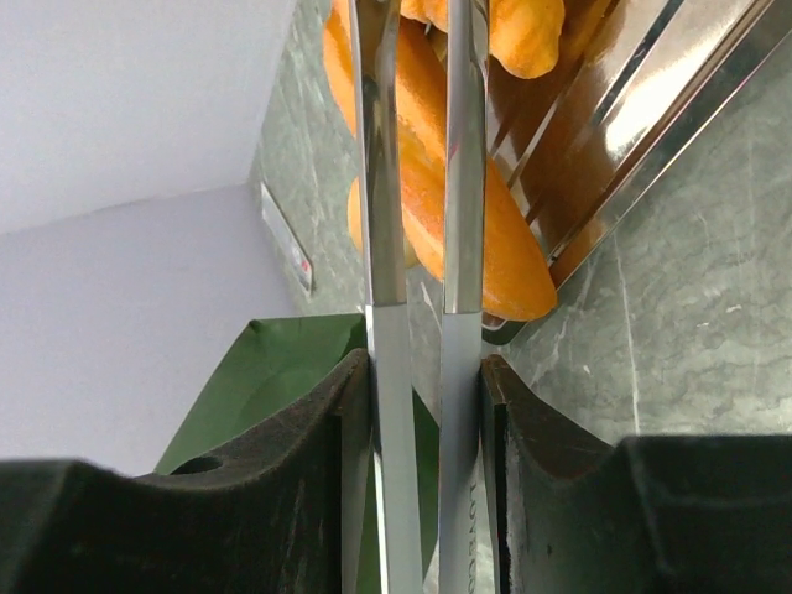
<question>Seen in the photo, is the tray at (657, 111) positioned left or right of the long baguette at (512, 264)?</question>
<answer>right</answer>
<question>After a forward step of 0.06 metres, would the gripper's fingertips sit beyond the tray at (657, 111)? Write 1 for yes and 0 for no.</question>
<answer>0</answer>
